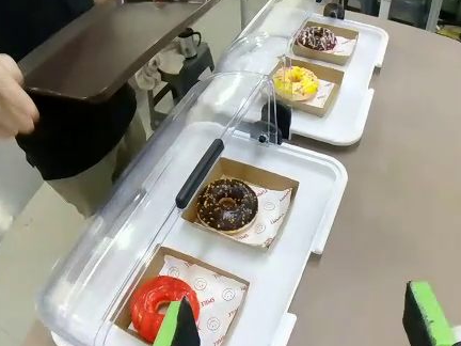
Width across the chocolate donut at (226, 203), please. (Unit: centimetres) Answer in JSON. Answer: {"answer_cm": 8.9}
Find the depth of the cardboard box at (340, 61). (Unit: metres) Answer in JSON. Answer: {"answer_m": 0.826}
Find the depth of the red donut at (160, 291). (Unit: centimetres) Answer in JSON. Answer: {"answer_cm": 48.3}
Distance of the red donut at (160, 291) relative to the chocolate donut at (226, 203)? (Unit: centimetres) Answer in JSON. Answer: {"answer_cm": 16.6}
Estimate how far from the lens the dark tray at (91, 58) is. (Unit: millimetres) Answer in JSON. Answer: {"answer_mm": 595}
